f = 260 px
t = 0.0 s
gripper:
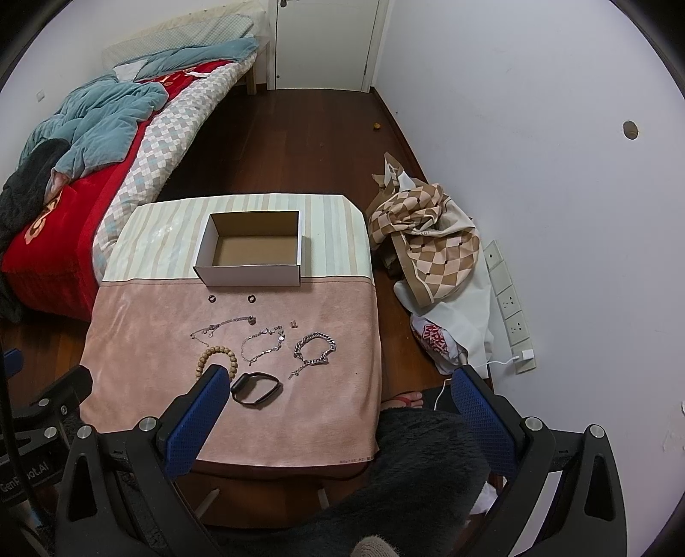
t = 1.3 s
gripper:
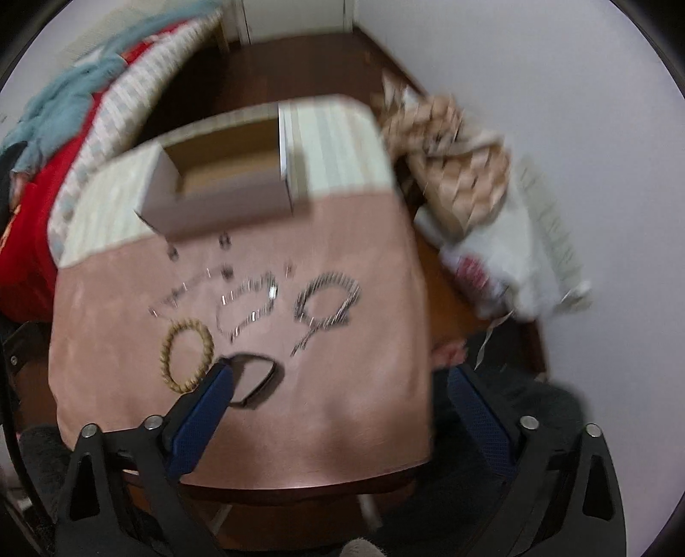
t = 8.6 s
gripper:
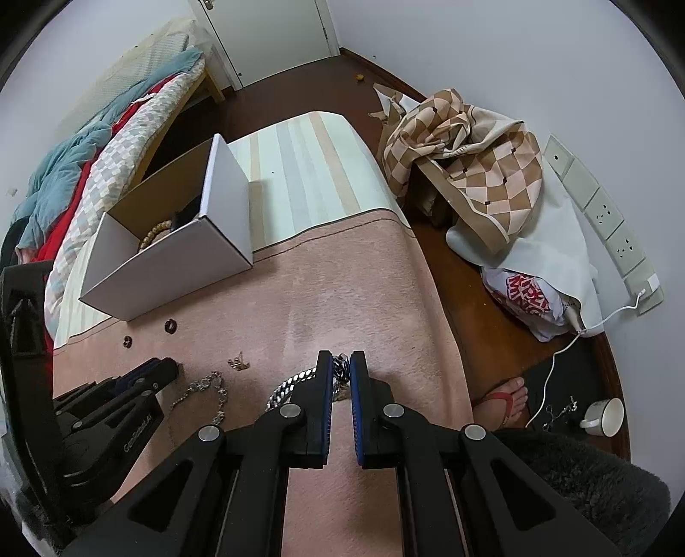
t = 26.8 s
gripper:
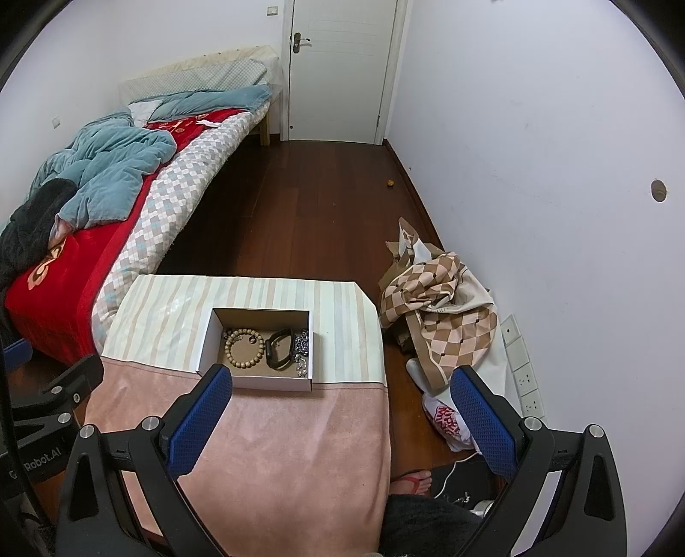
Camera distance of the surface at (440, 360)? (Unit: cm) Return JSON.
{"answer_cm": 73}
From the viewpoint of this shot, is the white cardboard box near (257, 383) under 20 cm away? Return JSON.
{"answer": false}
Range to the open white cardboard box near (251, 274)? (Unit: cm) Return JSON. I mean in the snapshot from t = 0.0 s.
{"answer_cm": 42}
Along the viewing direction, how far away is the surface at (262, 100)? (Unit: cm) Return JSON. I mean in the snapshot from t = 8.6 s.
{"answer_cm": 135}
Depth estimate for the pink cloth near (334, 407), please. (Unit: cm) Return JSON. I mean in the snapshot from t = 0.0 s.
{"answer_cm": 38}
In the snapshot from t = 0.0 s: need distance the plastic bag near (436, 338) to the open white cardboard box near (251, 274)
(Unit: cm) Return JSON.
{"answer_cm": 56}
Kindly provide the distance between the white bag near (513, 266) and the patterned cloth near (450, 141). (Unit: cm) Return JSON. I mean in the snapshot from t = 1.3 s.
{"answer_cm": 38}
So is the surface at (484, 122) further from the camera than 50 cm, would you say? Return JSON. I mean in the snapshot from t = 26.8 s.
{"answer": true}
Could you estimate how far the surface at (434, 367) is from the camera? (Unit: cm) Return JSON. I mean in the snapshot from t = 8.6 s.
{"answer_cm": 15}
